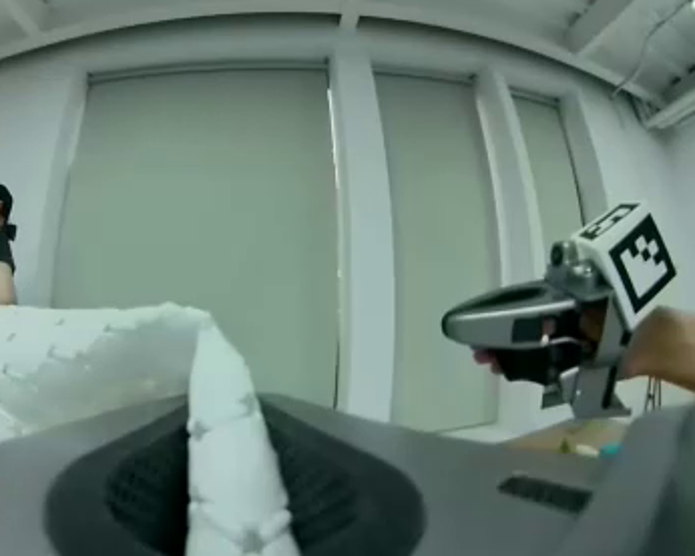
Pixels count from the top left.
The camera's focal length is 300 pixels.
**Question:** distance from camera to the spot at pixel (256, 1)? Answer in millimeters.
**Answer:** about 1191 mm

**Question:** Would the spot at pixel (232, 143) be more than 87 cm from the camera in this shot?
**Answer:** yes

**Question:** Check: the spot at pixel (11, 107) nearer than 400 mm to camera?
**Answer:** no

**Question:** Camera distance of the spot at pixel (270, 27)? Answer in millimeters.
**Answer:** about 1380 mm

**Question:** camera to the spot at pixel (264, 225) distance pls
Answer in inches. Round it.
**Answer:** about 58 in

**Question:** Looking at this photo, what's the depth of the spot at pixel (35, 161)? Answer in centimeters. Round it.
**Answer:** about 98 cm

